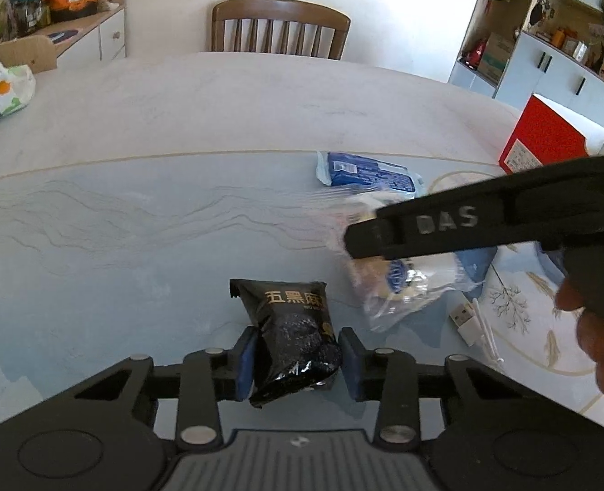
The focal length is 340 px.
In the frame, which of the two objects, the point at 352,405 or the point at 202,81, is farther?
the point at 202,81

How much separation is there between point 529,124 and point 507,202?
0.351 m

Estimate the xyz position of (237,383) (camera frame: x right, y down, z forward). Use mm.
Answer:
(-20, 42, 96)

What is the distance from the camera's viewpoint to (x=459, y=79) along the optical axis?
2.632m

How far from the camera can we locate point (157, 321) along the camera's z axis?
0.559 feet

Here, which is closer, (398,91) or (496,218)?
(496,218)

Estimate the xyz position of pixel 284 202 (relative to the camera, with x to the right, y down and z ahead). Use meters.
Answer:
(-0.013, -0.032, 0.253)

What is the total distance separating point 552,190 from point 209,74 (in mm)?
444

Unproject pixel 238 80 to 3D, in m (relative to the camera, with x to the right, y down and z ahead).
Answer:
(-0.082, -0.215, 0.399)

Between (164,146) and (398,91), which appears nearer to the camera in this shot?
(164,146)

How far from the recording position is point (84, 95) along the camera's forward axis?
1.098 ft

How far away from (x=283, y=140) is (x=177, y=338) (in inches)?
8.41

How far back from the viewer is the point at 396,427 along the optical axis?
60mm

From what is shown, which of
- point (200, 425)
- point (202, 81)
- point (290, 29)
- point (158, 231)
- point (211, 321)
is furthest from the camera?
point (290, 29)

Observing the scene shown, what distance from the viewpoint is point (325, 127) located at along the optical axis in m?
0.346

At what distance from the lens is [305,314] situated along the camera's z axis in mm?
145

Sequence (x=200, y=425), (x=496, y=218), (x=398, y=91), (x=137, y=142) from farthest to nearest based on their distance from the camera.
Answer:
1. (x=398, y=91)
2. (x=137, y=142)
3. (x=496, y=218)
4. (x=200, y=425)

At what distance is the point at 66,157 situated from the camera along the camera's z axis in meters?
0.251

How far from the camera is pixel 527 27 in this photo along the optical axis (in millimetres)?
1771

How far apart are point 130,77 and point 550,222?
48.5cm

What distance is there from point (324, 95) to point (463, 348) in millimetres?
342

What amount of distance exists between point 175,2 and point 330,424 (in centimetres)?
118.8

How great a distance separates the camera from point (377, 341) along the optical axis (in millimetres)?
186
